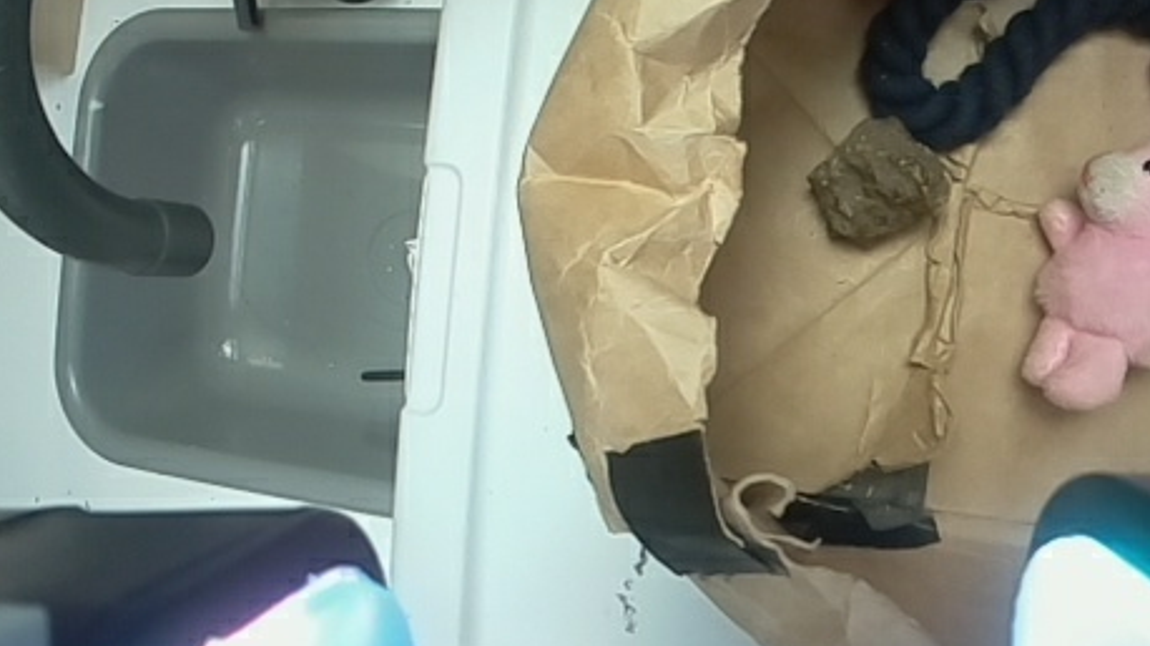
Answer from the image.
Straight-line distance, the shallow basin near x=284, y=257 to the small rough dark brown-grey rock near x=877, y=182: 27.5 centimeters.
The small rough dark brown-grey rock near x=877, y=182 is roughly 3.6 centimeters across.
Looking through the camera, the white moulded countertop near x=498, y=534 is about 27.0 centimeters away.
